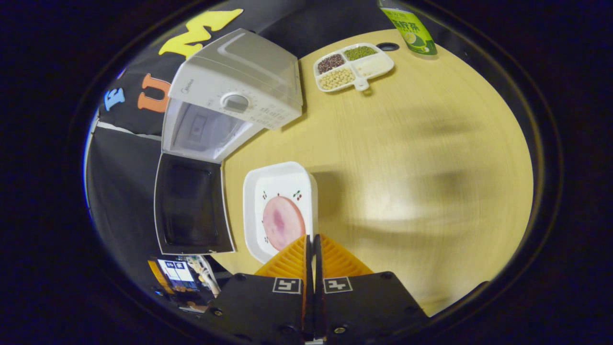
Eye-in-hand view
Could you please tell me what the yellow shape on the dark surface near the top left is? It is a yellow letter that looks like an M.
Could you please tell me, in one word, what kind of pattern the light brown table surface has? Woodgrain
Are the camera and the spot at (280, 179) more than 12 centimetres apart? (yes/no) yes
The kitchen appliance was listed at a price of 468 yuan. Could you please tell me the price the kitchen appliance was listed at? 468 yuan
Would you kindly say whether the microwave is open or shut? The microwave is open.
